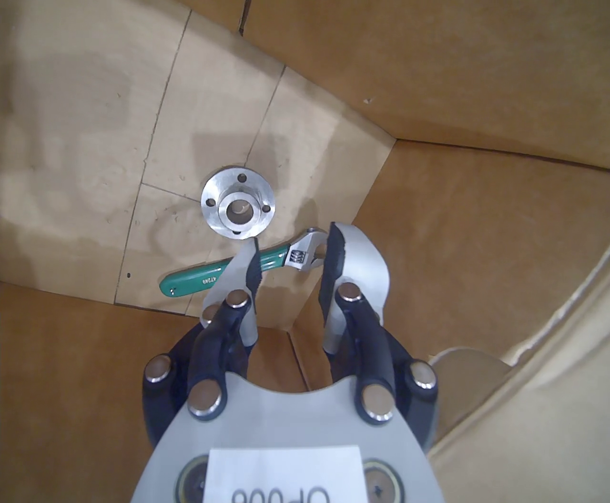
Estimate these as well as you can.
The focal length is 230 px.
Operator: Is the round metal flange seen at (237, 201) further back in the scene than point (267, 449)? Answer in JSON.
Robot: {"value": true}
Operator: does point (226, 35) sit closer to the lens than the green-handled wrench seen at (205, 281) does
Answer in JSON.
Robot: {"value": true}
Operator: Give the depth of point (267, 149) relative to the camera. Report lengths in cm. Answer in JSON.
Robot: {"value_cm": 17.4}
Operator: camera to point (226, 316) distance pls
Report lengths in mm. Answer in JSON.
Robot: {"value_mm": 81}
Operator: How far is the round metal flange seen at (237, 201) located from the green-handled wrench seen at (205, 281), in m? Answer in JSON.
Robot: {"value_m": 0.072}
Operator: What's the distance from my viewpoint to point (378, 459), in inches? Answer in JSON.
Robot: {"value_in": 1.9}
